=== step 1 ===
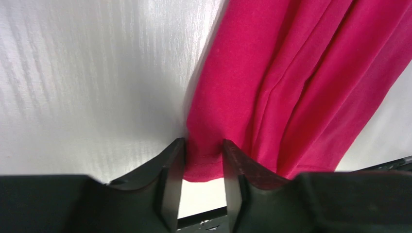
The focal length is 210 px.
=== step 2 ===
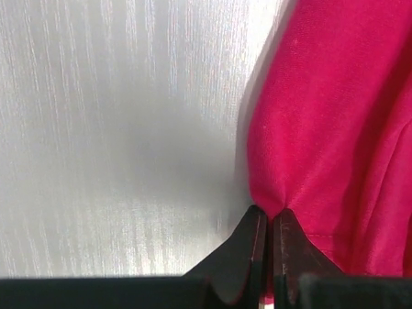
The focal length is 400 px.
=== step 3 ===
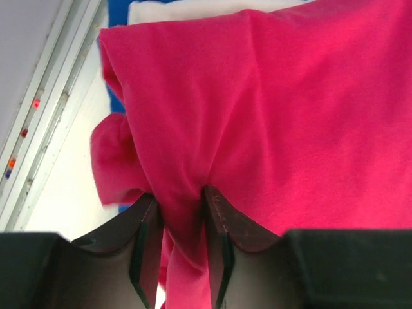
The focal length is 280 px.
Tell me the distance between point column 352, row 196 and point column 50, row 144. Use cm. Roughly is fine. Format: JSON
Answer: {"estimate_cm": 26}
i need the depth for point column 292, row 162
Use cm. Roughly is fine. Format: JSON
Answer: {"estimate_cm": 17}
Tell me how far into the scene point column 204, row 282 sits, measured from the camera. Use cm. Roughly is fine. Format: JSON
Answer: {"estimate_cm": 14}
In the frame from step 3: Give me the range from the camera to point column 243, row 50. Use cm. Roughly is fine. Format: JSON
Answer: {"estimate_cm": 15}
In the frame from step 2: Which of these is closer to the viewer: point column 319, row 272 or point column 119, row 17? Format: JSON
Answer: {"estimate": "point column 319, row 272"}
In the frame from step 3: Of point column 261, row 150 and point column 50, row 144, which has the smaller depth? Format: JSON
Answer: {"estimate": "point column 261, row 150"}
